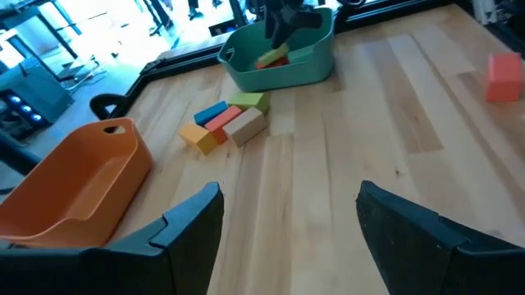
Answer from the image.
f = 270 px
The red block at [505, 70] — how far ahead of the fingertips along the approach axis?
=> That'd be 23.8 cm.
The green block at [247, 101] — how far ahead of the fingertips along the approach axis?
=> That'd be 35.4 cm.
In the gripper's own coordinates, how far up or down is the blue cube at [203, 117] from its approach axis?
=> The up/down offset of the blue cube at [203, 117] from the tool axis, in gripper coordinates, is 4.7 cm down.
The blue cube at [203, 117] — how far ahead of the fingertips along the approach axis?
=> That'd be 34.6 cm.
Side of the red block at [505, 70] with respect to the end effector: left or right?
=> That's right.
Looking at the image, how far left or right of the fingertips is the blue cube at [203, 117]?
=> From here, 11.7 cm to the left.
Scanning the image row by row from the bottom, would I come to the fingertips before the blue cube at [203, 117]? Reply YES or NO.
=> YES.
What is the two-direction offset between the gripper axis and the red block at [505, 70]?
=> Move 28.2 cm to the right and 3.8 cm up.
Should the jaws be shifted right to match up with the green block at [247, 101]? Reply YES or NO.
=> NO.
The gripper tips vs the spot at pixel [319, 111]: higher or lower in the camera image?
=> The gripper tips are lower in the camera image.
